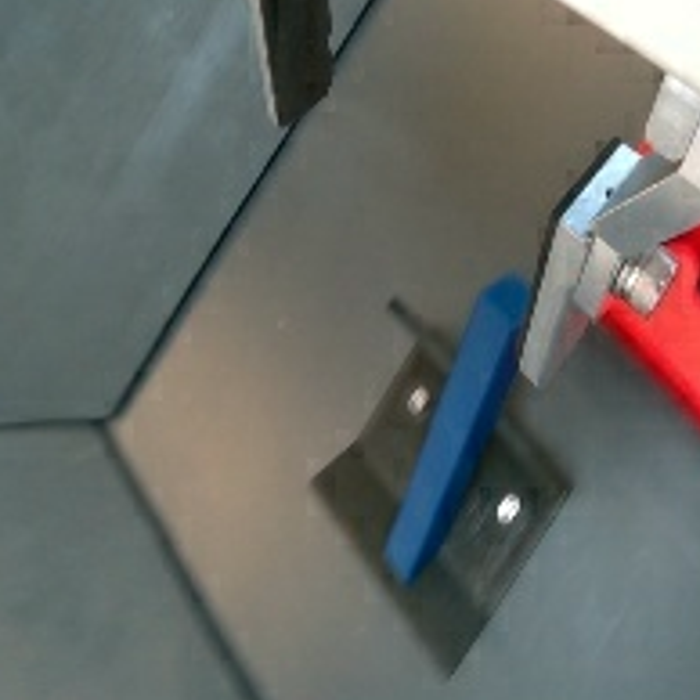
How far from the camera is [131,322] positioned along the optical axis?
46.0 cm

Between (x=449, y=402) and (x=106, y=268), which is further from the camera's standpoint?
(x=106, y=268)

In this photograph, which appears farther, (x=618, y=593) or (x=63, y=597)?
(x=63, y=597)

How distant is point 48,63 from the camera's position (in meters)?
0.40

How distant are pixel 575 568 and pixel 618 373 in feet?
0.30

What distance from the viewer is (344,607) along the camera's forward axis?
1.257 ft

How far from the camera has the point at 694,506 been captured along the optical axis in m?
0.31

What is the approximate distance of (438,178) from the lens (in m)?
0.39

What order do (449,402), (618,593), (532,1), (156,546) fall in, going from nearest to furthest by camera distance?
(449,402)
(618,593)
(532,1)
(156,546)

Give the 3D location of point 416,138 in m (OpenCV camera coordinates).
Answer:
(0.049, -0.115, 0.402)

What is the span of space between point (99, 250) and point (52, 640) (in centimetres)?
20.9

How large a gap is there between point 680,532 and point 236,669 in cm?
29.9

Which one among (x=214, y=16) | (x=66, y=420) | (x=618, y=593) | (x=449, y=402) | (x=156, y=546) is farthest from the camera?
(x=66, y=420)

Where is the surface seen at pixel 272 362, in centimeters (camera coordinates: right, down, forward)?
(-5.7, 0.7, 42.7)

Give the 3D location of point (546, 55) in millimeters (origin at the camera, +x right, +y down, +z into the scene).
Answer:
(135, -151, 370)

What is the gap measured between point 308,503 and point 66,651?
176 millimetres

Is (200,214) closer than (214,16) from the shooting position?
No

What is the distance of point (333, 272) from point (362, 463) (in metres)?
0.11

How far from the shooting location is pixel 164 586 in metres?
0.43

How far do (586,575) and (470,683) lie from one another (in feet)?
0.28

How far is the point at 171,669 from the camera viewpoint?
0.40 m

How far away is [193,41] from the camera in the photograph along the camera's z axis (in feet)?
1.35

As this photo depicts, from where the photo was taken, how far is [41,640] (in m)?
0.39
